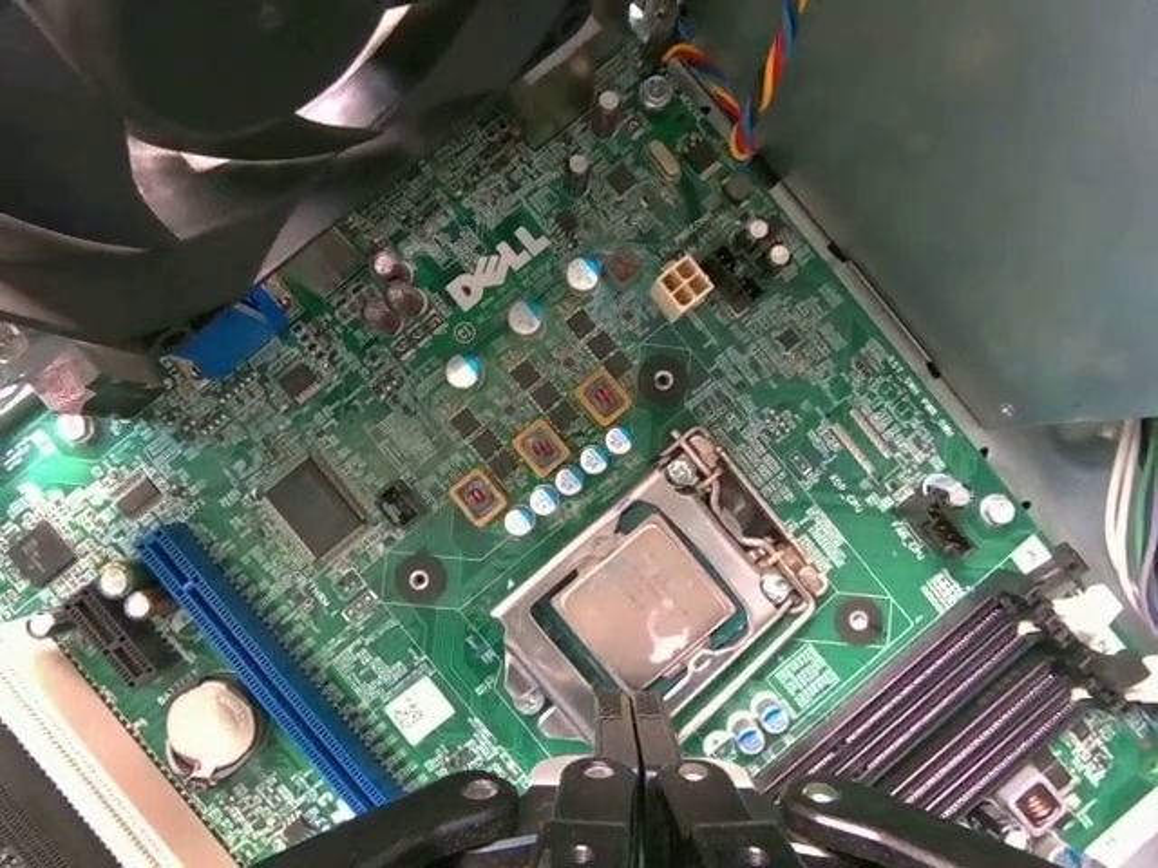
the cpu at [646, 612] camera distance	16 centimeters
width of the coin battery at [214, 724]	2 centimeters
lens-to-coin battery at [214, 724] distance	16 centimeters
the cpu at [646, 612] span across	3 centimeters
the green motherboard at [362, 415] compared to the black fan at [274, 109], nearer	the black fan
